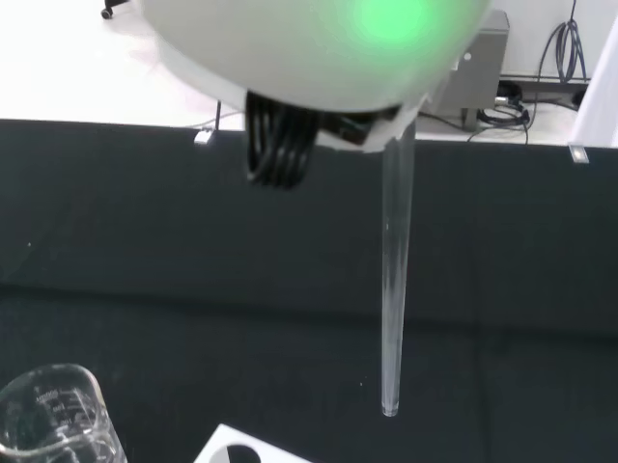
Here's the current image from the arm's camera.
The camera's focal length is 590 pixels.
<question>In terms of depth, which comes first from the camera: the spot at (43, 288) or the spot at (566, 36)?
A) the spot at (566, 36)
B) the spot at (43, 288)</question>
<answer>B</answer>
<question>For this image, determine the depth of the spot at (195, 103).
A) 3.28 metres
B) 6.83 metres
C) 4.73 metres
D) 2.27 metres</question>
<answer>D</answer>
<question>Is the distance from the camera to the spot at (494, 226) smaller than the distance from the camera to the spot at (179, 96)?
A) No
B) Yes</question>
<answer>B</answer>
